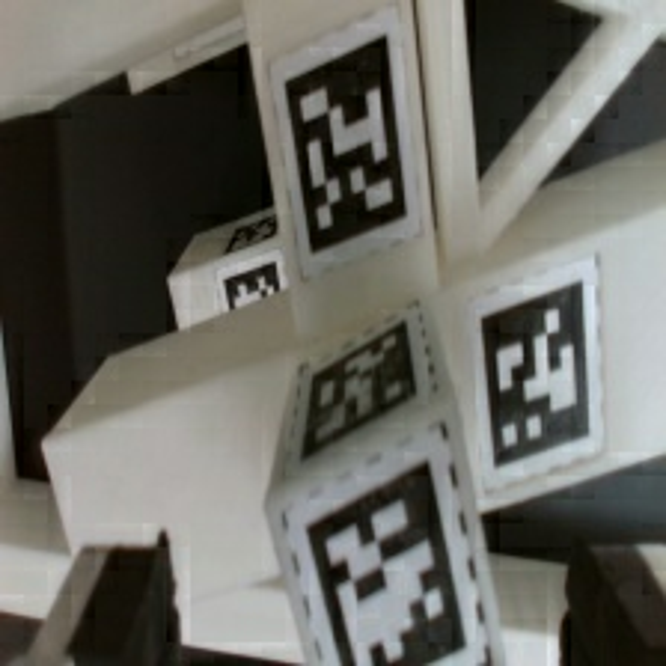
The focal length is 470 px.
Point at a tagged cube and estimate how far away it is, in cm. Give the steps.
Position in the image: (379, 536)
Opposite edges: (273, 524), (468, 482)
Size in the image = sqrt((468 - 273)^2 + (524 - 482)^2) = 199 px
Physical size ≈ 3.0 cm
Distance from the camera = focal length * physical size / size in the image = 470 * 3.0 / 199 = 7.1 cm
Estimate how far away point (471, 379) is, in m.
0.100
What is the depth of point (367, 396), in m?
0.080
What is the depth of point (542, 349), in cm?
9.8
